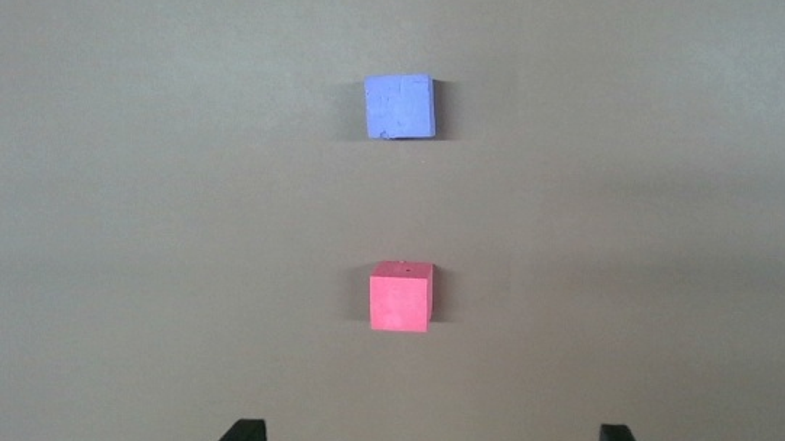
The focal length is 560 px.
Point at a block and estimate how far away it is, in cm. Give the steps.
Location: (401, 285)
Endpoints: (401, 261), (401, 330)
Size in pixels = 330 - 261 = 69 px
Physical size ~ 7.6 cm
Distance from the camera = focal length * physical size / size in pixels = 560 * 7.6 / 69 = 61.7 cm
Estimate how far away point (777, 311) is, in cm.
63.6
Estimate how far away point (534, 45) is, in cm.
58.1
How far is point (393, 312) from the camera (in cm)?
58.8
